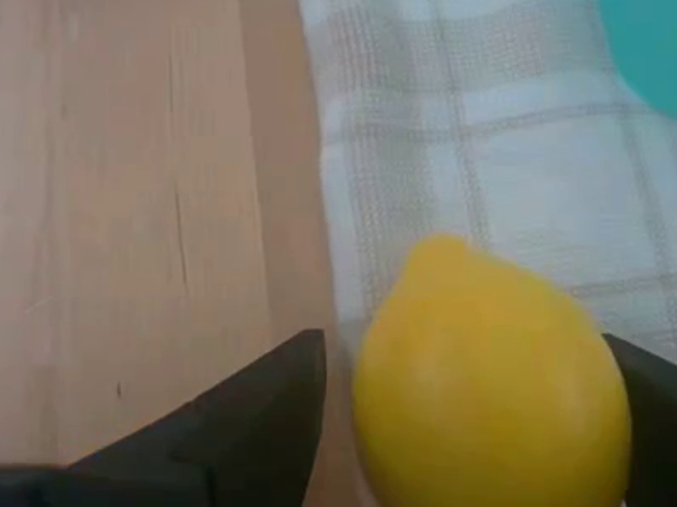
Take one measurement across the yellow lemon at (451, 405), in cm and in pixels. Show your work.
True size ≈ 4.5 cm
Edges: (357, 362), (624, 486)
Size in the image = √((624 - 357)² + (486 - 362)²) = 294 px
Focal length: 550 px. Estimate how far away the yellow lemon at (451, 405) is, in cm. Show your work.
Depth = focal length · true size / size in the image = 550 · 4.5 / 294 = 8.4 cm
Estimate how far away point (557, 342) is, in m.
0.083
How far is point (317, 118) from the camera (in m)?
0.136
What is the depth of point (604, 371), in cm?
8.3
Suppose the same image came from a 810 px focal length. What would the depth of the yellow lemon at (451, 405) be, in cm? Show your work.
Depth = focal length · true size / size in the image = 810 · 4.5 / 294 = 12.4 cm
